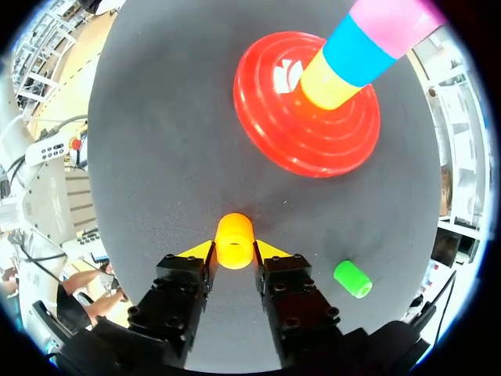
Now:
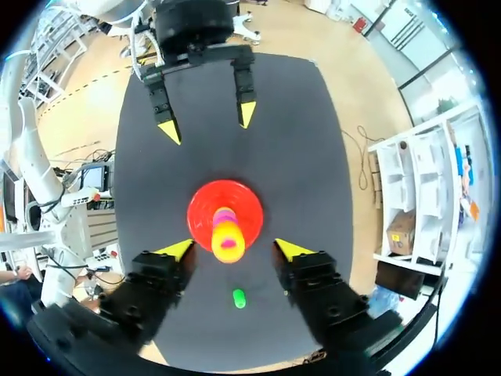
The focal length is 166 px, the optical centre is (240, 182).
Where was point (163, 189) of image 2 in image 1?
[175, 63]
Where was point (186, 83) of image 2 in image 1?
out of view
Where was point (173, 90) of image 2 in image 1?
out of view
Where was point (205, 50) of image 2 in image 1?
out of view
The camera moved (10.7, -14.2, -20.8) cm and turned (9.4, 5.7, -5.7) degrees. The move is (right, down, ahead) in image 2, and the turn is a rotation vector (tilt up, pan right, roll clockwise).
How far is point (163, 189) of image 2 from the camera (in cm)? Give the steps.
Same point in image 1: (175, 63)
Lens distortion: too large to triangulate
Depth by eye ≈ 37.0 cm
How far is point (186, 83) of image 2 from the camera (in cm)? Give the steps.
Same point in image 1: out of view, so can't triangulate
Depth by eye ≈ 40.2 cm
